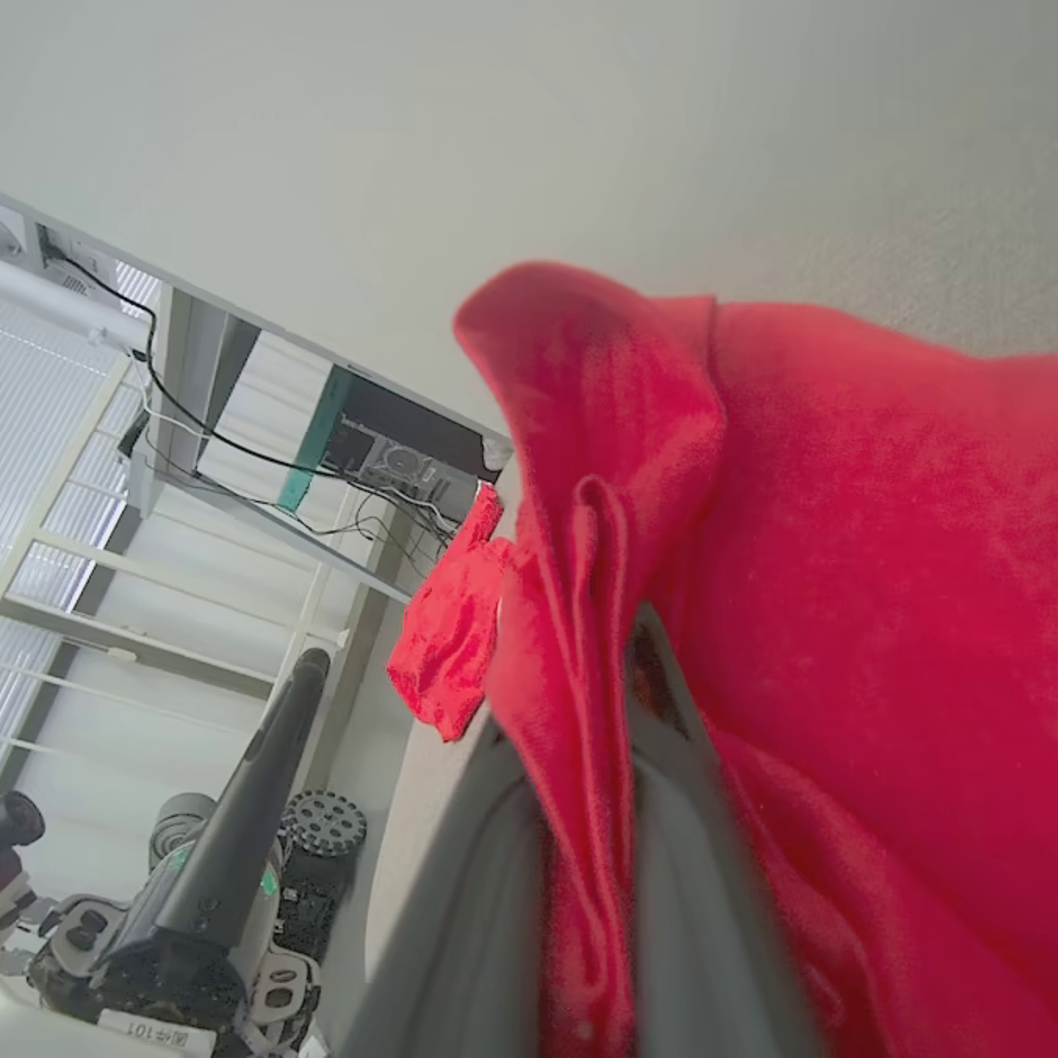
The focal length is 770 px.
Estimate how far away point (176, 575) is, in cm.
237.0
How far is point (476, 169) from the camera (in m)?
0.738
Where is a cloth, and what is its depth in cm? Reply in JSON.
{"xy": [442, 648], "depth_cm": 48.6}
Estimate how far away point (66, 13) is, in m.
0.667
